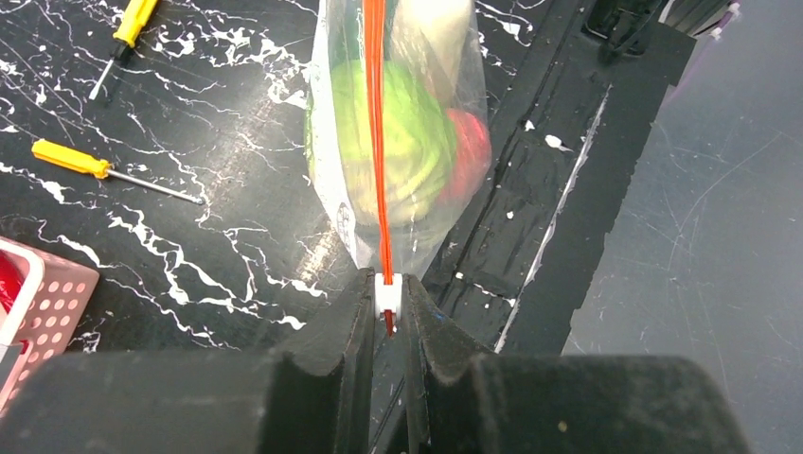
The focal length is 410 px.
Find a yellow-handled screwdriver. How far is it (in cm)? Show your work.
Location: (54, 153)
Edges: (32, 146), (202, 203)
Apparent span = sqrt((202 - 32)^2 + (203 - 146)^2) = 179 px
Actual span: about 16.3 cm
Distance = focal length * actual span / apparent span = 410 * 16.3 / 179 = 37.3 cm
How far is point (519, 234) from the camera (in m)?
0.394
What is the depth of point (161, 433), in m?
0.031
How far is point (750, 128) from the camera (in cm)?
41.9
